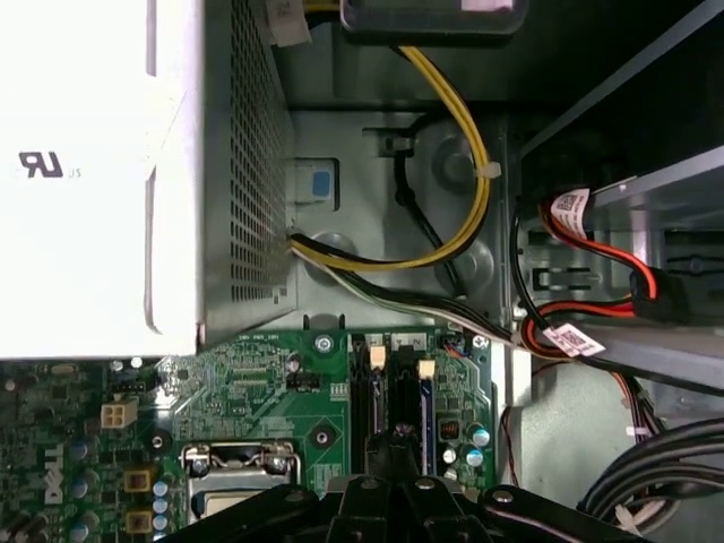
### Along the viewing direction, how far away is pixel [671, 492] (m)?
approx. 0.155 meters

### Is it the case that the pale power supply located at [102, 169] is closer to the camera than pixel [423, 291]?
yes

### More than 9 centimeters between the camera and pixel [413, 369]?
yes

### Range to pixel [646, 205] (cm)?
approx. 15.6 centimeters

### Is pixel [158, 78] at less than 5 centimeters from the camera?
no

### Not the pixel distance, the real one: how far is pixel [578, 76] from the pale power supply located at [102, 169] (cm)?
approx. 18.6 centimeters

